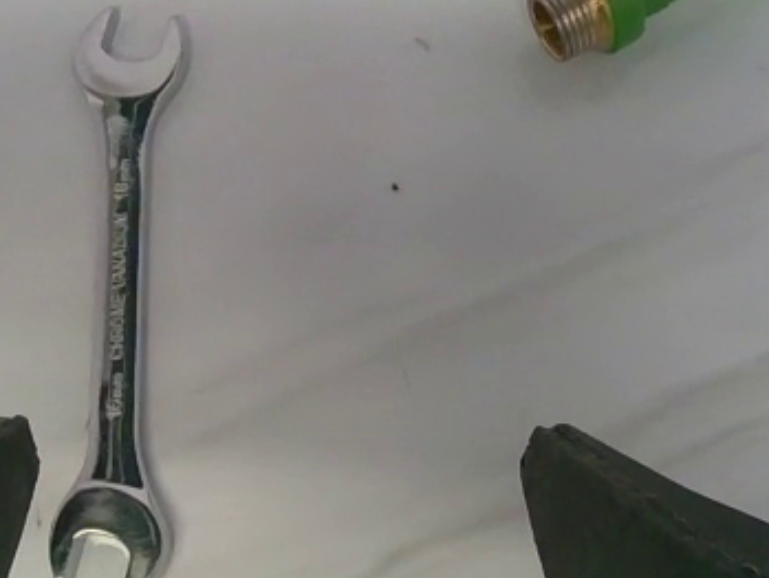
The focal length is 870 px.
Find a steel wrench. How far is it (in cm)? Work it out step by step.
Location: (109, 506)
Endpoints: (111, 543), (125, 60)
Apparent span = sqrt((125 - 111)**2 + (543 - 60)**2) = 483 px
Physical span ~ 13.9 cm
Distance from the camera = focal length * physical span / apparent span = 870 * 13.9 / 483 = 25.0 cm
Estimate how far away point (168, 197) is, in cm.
25.0
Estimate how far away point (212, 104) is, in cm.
25.4
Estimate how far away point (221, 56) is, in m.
0.256
